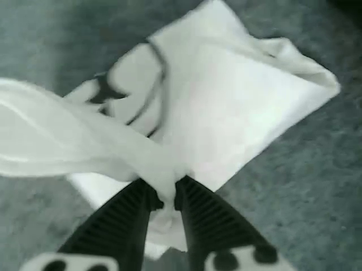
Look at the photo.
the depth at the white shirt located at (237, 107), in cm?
19.9 cm

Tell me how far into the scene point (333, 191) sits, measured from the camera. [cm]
21.3 cm

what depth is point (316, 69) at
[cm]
19.0 cm

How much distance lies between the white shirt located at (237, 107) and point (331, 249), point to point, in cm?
14.8 cm

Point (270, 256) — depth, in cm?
7.2 cm

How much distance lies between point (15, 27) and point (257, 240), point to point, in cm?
23.2 cm

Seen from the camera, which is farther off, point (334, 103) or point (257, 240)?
Point (334, 103)

